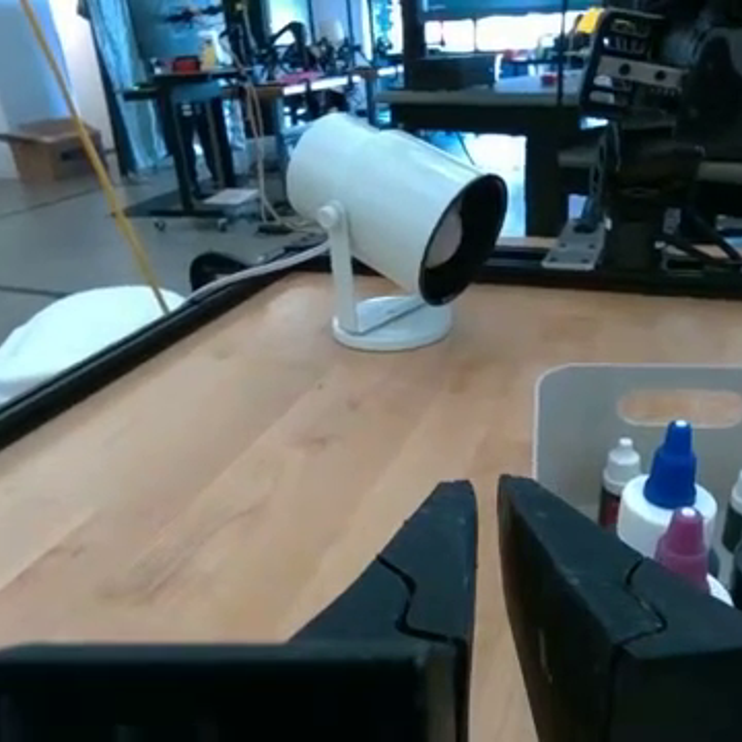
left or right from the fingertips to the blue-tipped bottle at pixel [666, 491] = right
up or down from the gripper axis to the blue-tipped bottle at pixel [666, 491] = down
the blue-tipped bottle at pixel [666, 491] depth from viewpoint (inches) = 8
